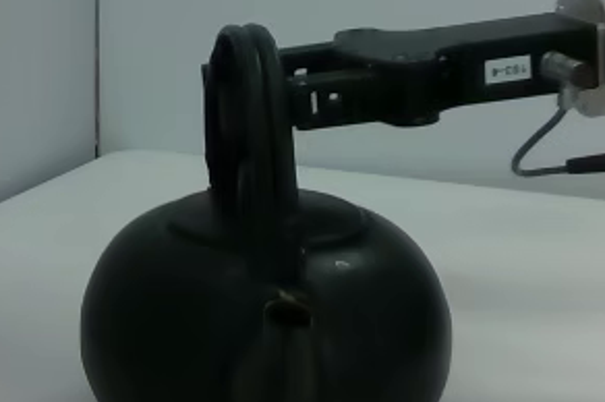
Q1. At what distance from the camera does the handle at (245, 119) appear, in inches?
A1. 16.4

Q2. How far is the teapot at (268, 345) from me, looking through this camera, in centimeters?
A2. 40.2

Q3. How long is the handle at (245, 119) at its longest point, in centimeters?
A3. 7.7

